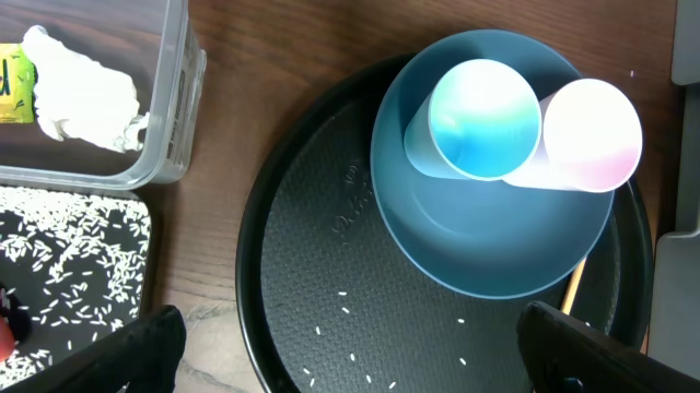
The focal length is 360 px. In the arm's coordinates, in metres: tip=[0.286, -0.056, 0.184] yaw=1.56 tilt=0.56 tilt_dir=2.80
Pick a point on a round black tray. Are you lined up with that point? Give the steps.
Round black tray: pixel (427, 337)
Where the gripper would land: (303, 255)
Error right in the picture ≈ 0.103 m
Error up in the picture ≈ -0.069 m
Picture right, in the arm's axes = (cos(yaw), sin(yaw)) = (cos(1.56), sin(1.56)) = (0.011, 1.000)
Picture up, in the arm's axes = (-sin(yaw), cos(yaw)) = (-1.000, 0.011)
Move = error right × picture right + error up × picture up = 0.103 × (0.011, 1.000) + (-0.069) × (-1.000, 0.011) = (0.070, 0.102) m
Target = tip + move = (0.286, -0.056) + (0.070, 0.102) = (0.356, 0.046) m
Length of the move = √(0.070² + 0.102²) = 0.124 m
Lined up (within 0.02 m)? 0.124 ≥ 0.02, so no
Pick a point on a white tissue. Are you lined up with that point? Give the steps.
White tissue: pixel (85, 104)
Where the gripper would land: (303, 255)
Error right in the picture ≈ -0.148 m
Error up in the picture ≈ 0.103 m
Picture right, in the arm's axes = (cos(yaw), sin(yaw)) = (cos(1.56), sin(1.56)) = (0.011, 1.000)
Picture up, in the arm's axes = (-sin(yaw), cos(yaw)) = (-1.000, 0.011)
Move = error right × picture right + error up × picture up = -0.148 × (0.011, 1.000) + 0.103 × (-1.000, 0.011) = (-0.105, -0.147) m
Target = tip + move = (0.286, -0.056) + (-0.105, -0.147) = (0.181, -0.203) m
Length of the move = √((-0.105)² + (-0.147)²) = 0.181 m
Lined up (within 0.02 m)? 0.181 ≥ 0.02, so no
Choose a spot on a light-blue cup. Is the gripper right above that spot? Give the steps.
Light-blue cup: pixel (475, 126)
Where the gripper would land: (303, 255)
Error right in the picture ≈ 0.124 m
Error up in the picture ≈ 0.100 m
Picture right, in the arm's axes = (cos(yaw), sin(yaw)) = (cos(1.56), sin(1.56)) = (0.011, 1.000)
Picture up, in the arm's axes = (-sin(yaw), cos(yaw)) = (-1.000, 0.011)
Move = error right × picture right + error up × picture up = 0.124 × (0.011, 1.000) + 0.100 × (-1.000, 0.011) = (-0.099, 0.125) m
Target = tip + move = (0.286, -0.056) + (-0.099, 0.125) = (0.187, 0.069) m
Length of the move = √((-0.099)² + 0.125²) = 0.159 m
Lined up (within 0.02 m)? 0.159 ≥ 0.02, so no
